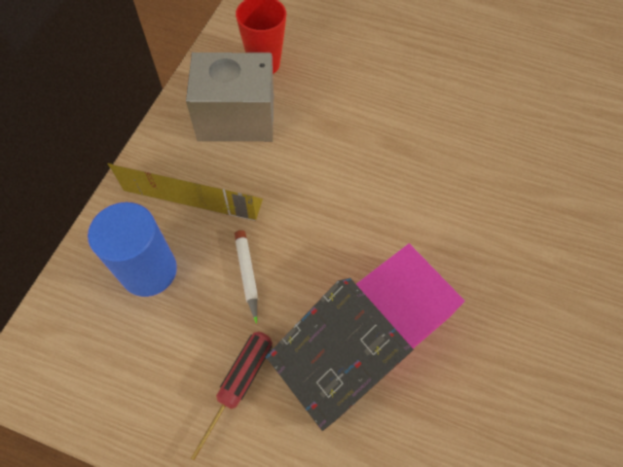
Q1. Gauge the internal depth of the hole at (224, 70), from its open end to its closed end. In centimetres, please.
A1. 0.6

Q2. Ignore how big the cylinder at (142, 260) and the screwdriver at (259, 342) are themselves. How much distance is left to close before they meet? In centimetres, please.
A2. 8.9

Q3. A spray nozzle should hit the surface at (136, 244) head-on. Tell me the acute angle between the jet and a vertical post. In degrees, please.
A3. 0

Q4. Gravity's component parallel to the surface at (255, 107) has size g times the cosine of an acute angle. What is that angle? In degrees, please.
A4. 0

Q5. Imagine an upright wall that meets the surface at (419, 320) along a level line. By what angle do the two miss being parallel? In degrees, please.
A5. 90

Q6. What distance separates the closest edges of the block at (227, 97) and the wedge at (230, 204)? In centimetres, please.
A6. 4.9

